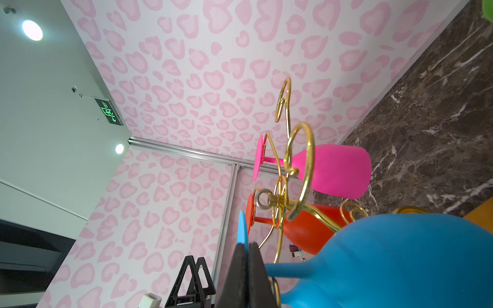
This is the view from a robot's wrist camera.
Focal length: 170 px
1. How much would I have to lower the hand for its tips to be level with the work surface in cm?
Approximately 36.1 cm.
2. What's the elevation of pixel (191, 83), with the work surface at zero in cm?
Approximately 58.6 cm.
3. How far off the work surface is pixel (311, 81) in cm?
Approximately 19.6 cm.
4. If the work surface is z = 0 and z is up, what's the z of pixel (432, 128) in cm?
Approximately 0.0 cm.
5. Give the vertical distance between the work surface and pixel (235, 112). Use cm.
Approximately 41.8 cm.
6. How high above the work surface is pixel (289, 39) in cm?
Approximately 29.6 cm.
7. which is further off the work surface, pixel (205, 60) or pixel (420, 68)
Pixel (205, 60).
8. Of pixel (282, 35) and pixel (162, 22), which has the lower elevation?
Pixel (282, 35).
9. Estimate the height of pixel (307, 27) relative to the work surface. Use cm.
Approximately 26.3 cm.
